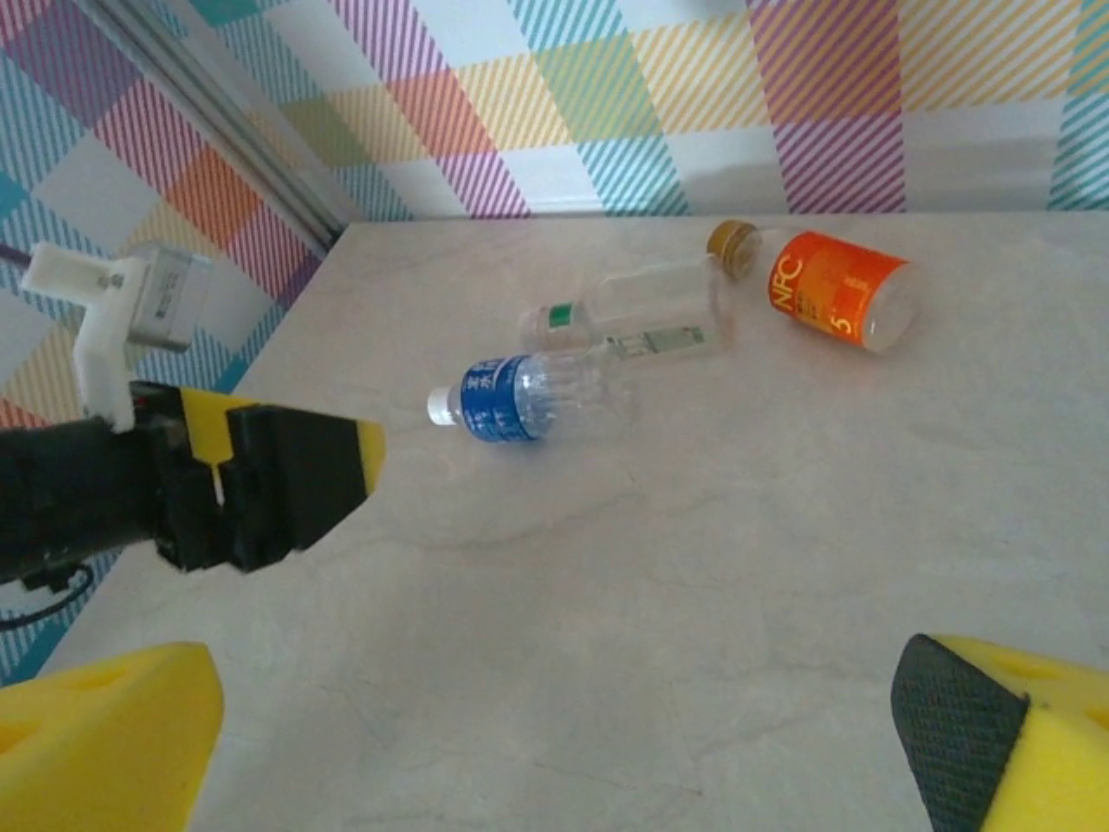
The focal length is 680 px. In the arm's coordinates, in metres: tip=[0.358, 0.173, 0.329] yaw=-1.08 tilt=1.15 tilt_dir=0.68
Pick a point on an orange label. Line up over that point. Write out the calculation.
Orange label: at (825, 278)
Going straight down, the gripper lands: below the picture
Error right in the picture ≈ 0.086 m
Error up in the picture ≈ 0.303 m
Picture right, in the arm's axes = (cos(yaw), sin(yaw)) = (cos(-1.08), sin(-1.08)) = (0.471, -0.882)
Picture up, in the arm's axes = (-sin(yaw), cos(yaw)) = (0.882, 0.471)
Move = error right × picture right + error up × picture up = 0.086 × (0.471, -0.882) + 0.303 × (0.882, 0.471) = (0.308, 0.067) m
Goal = tip + move = (0.358, 0.173) + (0.308, 0.067) = (0.666, 0.240) m
Distance to move = √(0.308² + 0.067²) = 0.315 m
Lined up before the move (within 0.02 m)? 0.315 ≥ 0.02, so no
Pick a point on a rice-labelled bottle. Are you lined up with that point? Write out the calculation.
Rice-labelled bottle: at (564, 394)
Going straight down, the gripper lands: below the picture
Error right in the picture ≈ -0.101 m
Error up in the picture ≈ 0.285 m
Picture right, in the arm's axes = (cos(yaw), sin(yaw)) = (cos(-1.08), sin(-1.08)) = (0.471, -0.882)
Picture up, in the arm's axes = (-sin(yaw), cos(yaw)) = (0.882, 0.471)
Move = error right × picture right + error up × picture up = -0.101 × (0.471, -0.882) + 0.285 × (0.882, 0.471) = (0.204, 0.223) m
Goal = tip + move = (0.358, 0.173) + (0.204, 0.223) = (0.562, 0.396) m
Distance to move = √(0.204² + 0.223²) = 0.302 m
Lined up (within 0.02 m)? 0.302 ≥ 0.02, so no
